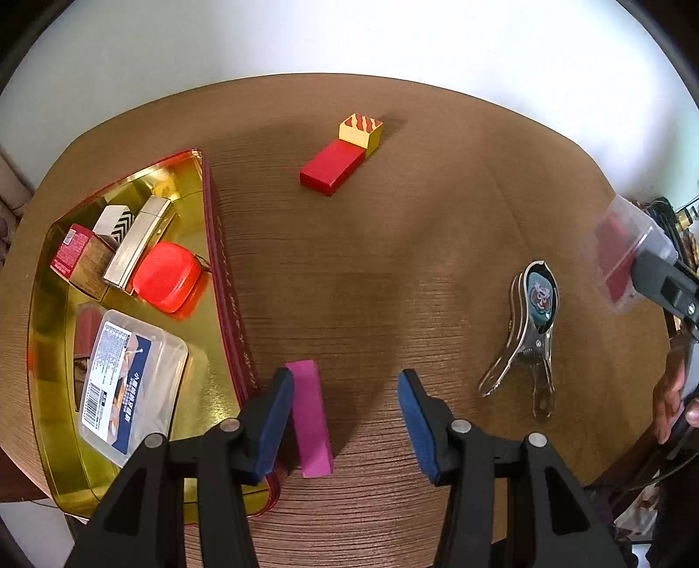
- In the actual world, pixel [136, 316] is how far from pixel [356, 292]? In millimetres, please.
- That's roughly 158mm.
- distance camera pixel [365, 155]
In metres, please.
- About 0.211m from the camera.
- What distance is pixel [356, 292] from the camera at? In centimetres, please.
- Pixel [356, 292] sits about 16.9cm away.
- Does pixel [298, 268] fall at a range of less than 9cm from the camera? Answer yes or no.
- No.
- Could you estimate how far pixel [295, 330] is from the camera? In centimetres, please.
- About 15.7cm from the camera.
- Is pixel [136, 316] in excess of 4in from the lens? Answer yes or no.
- Yes.
